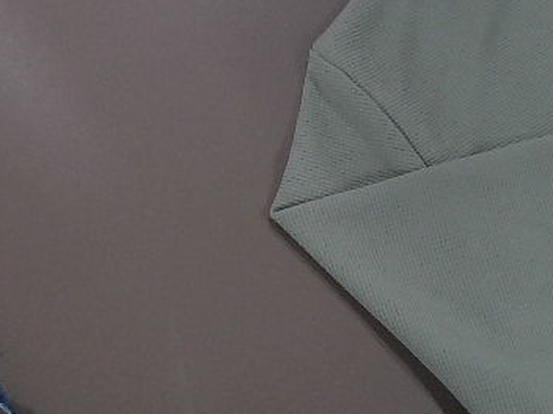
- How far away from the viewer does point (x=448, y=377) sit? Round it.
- About 33 cm from the camera.
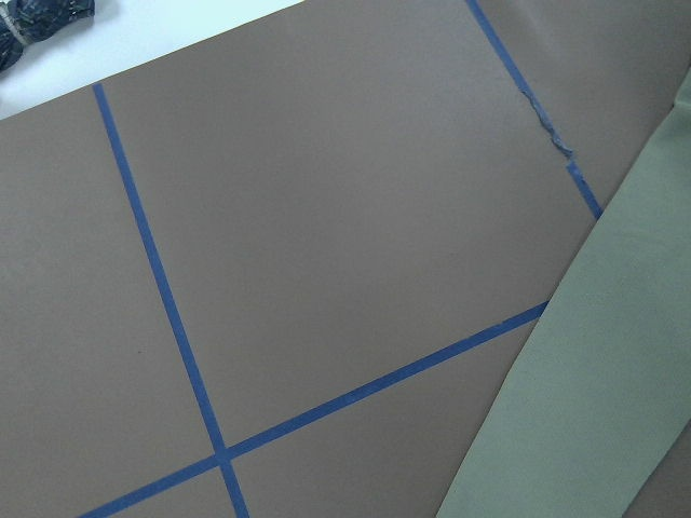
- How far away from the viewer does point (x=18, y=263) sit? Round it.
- About 48 cm from the camera.
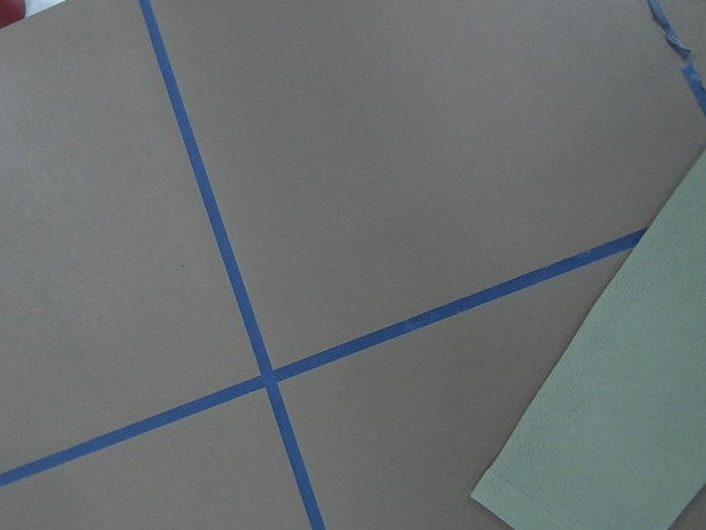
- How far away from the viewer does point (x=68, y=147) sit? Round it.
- About 52 cm from the camera.
